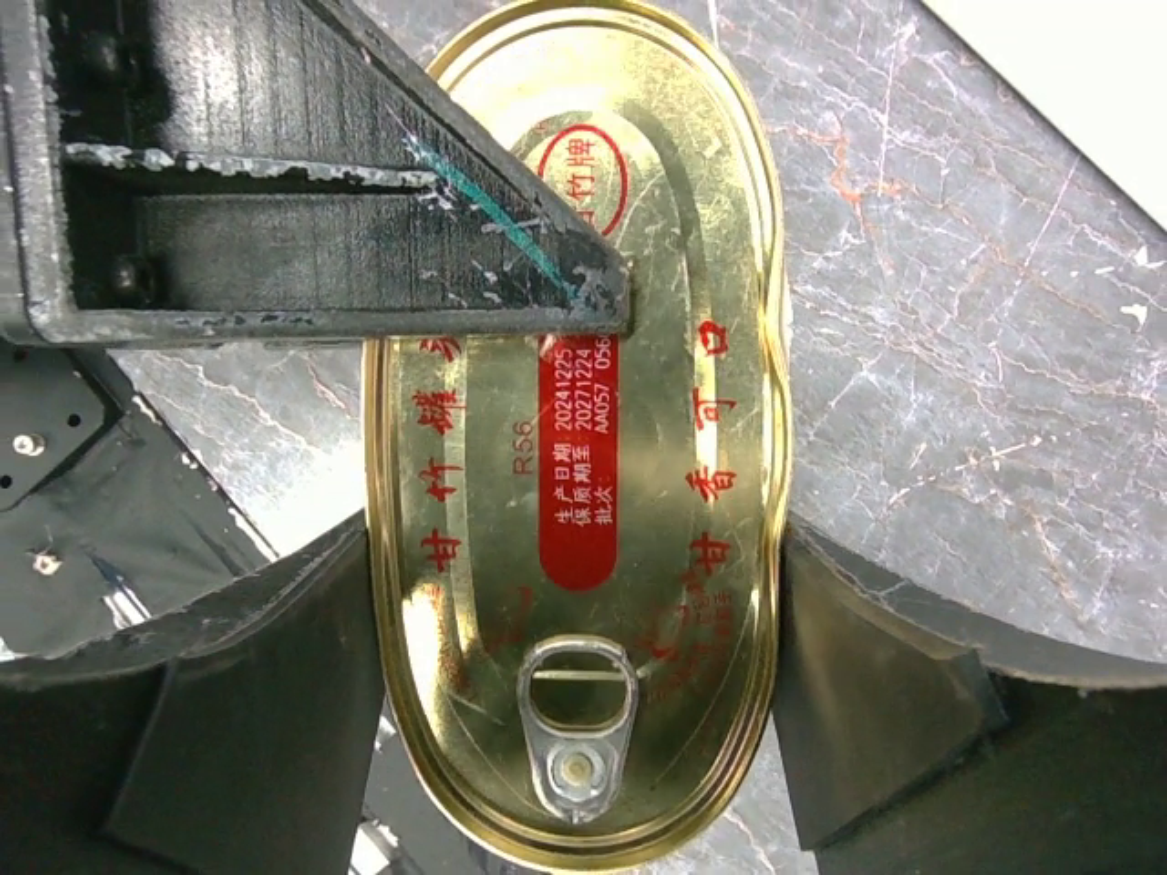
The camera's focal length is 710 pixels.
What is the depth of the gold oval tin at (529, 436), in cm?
12.3
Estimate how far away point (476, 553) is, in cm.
12.4
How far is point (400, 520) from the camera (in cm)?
12.5
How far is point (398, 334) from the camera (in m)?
0.110
